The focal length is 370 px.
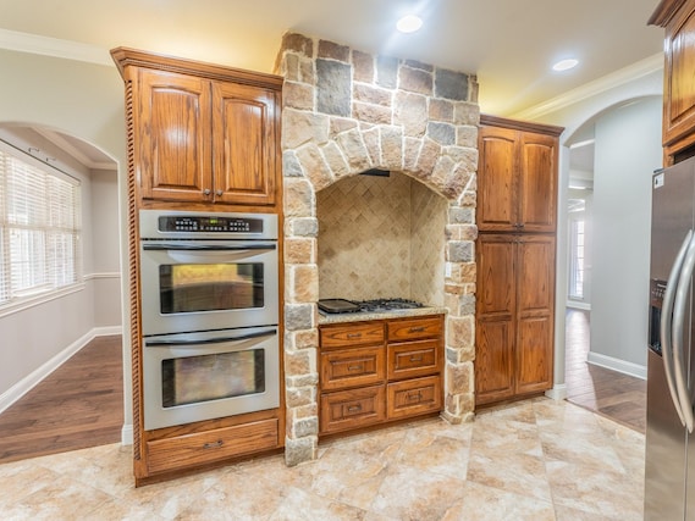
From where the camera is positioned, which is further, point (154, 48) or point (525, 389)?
point (525, 389)

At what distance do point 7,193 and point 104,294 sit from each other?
8.91ft

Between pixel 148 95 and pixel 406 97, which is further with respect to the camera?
pixel 406 97

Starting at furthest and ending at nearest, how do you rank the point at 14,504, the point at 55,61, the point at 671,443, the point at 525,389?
1. the point at 525,389
2. the point at 55,61
3. the point at 14,504
4. the point at 671,443

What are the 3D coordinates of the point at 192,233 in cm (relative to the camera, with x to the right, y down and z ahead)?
(-93, -16, 223)

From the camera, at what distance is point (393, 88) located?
8.80 ft

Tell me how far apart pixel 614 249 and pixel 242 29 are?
4.54 m

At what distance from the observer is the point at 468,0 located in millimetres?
2059

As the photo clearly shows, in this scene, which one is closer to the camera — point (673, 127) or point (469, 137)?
point (673, 127)

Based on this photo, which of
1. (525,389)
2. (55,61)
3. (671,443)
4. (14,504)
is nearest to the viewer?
(671,443)

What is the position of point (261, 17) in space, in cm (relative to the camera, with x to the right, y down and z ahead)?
(-52, -147, 224)

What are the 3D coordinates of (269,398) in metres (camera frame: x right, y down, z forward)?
(-0.52, 0.92, 2.47)

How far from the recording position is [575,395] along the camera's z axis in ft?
11.7

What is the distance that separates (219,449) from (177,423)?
0.32 m

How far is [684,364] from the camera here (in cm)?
132

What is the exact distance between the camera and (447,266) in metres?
3.02

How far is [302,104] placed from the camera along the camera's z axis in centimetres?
242

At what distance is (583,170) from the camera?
738 cm

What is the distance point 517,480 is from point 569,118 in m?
3.05

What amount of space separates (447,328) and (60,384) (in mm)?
4029

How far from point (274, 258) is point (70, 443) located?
83.5 inches

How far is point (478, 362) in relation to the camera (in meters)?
3.15

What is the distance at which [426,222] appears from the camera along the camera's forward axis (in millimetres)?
3307
